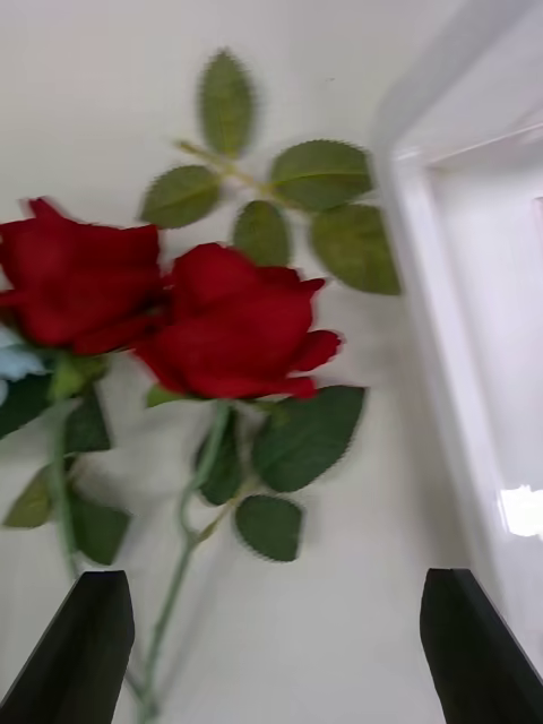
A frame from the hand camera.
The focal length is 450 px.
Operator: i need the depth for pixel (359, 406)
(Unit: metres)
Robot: Approximately 0.235 metres
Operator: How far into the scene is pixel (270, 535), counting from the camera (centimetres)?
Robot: Approximately 25.0 centimetres
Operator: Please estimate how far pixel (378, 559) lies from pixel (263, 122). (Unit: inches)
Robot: Approximately 9.5 inches
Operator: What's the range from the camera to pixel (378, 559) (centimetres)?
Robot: Approximately 25.2 centimetres
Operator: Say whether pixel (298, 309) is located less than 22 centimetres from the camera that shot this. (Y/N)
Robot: Y
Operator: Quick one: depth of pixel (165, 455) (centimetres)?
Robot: Approximately 25.1 centimetres
